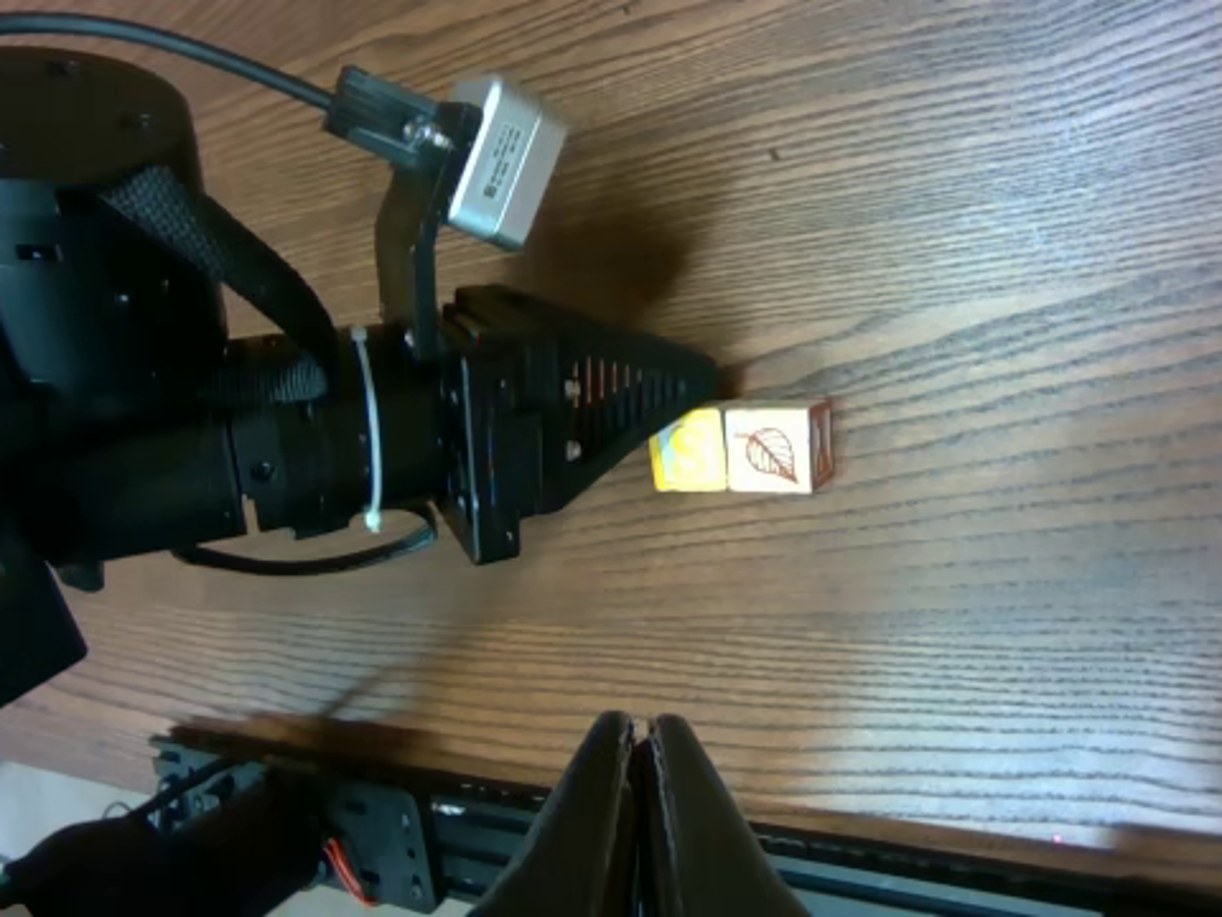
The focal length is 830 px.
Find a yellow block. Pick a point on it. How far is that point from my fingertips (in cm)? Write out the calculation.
Where the fingertips would meet: pixel (635, 758), depth ≈ 9.5 cm
Yellow block: pixel (686, 447), depth ≈ 30.4 cm
Forward = object depth - fingertip depth = 30.4 - 9.5 = 20.9 cm
Right of the fingertips ≈ 1.8 cm
Down from the fingertips ≈ -3.8 cm
Total distance = sqrt(forward^2 + right^2 + down^2) = sqrt(20.9^2 + 1.8^2 + (-3.8)^2) = 21.3 cm
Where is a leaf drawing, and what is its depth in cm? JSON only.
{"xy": [772, 457], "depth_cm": 28.8}
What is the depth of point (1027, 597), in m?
0.284
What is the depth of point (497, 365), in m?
0.232
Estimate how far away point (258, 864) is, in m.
0.410
